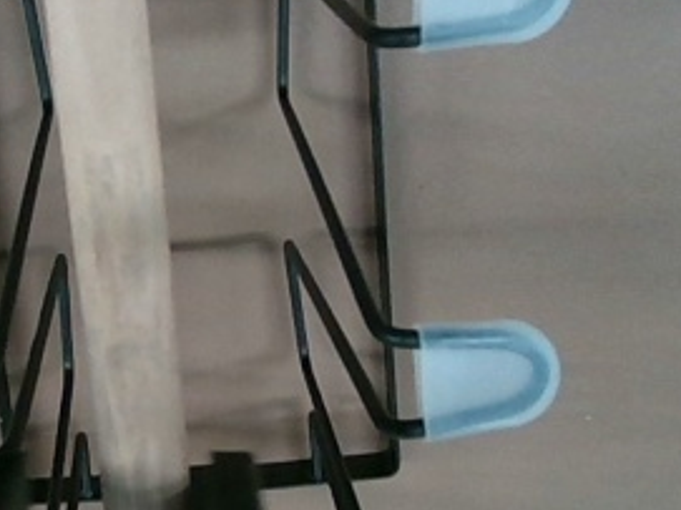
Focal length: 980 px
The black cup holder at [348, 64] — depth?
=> about 30.3 centimeters
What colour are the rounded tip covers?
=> The rounded tip covers are pale, translucent blue.
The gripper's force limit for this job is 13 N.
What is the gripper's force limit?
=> 13 N
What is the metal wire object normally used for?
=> Holding or drying cups or dishes
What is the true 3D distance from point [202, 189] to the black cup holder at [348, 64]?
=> about 6.1 centimeters
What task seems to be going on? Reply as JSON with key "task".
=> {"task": "working at a wire rack, perhaps placing or removing an item"}
